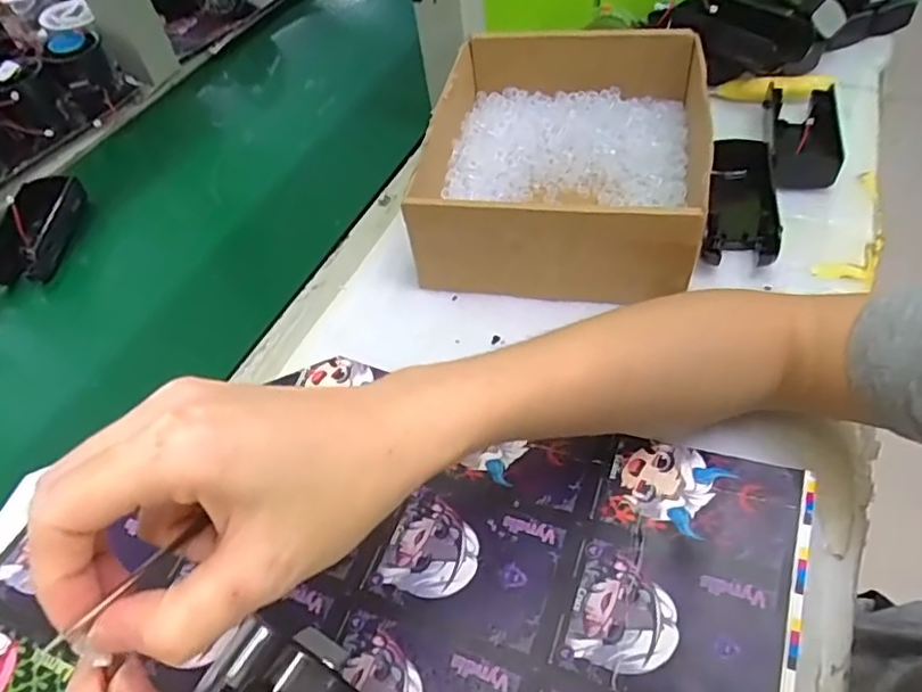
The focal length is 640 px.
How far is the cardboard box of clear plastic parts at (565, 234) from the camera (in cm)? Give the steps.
Edges: (408, 185), (709, 185)
True span: about 20.6 cm
Span in pixels = 709 - 408 = 301 px
Depth = focal length * true span / span in pixels = 640 * 20.6 / 301 = 43.8 cm
